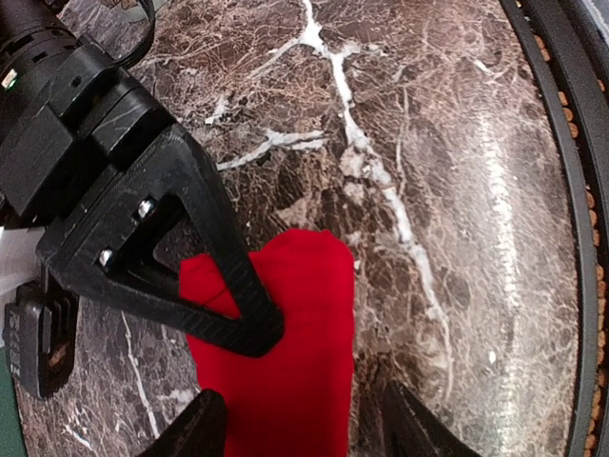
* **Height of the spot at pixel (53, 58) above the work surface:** 3.8 inches
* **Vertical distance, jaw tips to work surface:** 1.7 inches
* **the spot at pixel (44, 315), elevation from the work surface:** 2.9 inches
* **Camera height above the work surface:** 5.4 inches
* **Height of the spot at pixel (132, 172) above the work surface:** 3.0 inches
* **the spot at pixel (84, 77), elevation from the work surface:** 4.0 inches
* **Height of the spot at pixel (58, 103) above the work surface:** 4.1 inches
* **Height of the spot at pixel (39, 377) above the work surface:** 2.9 inches
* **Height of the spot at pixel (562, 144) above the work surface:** 0.0 inches
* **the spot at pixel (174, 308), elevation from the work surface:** 2.2 inches
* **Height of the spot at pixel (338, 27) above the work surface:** 0.0 inches
